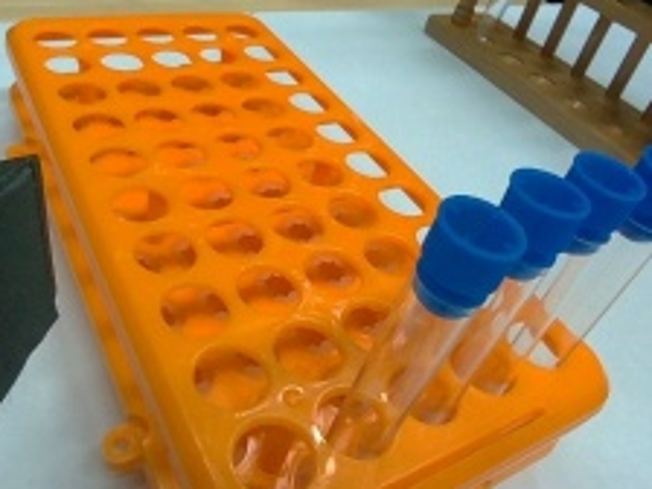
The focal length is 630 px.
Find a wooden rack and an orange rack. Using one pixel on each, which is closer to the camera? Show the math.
Wooden rack: pixel (583, 106), depth ≈ 41.5 cm
Orange rack: pixel (243, 208), depth ≈ 20.6 cm
Compare the depths: 20.6 < 41.5
Closer: orange rack
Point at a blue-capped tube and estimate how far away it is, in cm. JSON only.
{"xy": [472, 248], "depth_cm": 10.6}
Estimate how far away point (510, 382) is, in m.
0.171
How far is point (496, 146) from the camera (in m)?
0.375
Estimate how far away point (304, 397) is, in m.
0.155
